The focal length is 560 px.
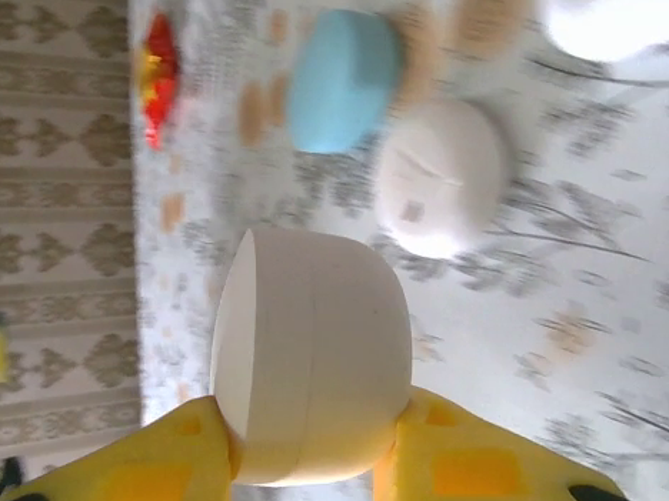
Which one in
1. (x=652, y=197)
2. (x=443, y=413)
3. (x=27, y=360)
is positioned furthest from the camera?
(x=27, y=360)

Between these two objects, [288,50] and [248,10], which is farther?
[248,10]

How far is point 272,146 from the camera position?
0.306 metres

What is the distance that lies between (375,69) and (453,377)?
109mm

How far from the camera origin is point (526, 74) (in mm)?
158

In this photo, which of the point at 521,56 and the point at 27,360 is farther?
the point at 27,360

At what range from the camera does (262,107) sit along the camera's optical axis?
0.315 meters

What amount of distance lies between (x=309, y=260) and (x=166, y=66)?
0.422 m

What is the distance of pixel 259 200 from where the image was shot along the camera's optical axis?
12.81 inches

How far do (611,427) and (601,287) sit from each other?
0.113 feet

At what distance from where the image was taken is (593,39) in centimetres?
12.3

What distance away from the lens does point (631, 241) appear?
0.447 feet

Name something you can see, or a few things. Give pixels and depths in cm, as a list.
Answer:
- charging case [316, 353]: 7.8 cm

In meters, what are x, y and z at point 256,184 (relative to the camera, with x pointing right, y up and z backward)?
(-0.046, 0.039, -0.329)

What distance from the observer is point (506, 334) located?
171 mm

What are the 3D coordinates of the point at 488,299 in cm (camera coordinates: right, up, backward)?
(4.7, -1.5, -17.7)

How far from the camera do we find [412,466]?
0.072m

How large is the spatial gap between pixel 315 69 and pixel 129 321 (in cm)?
59.0
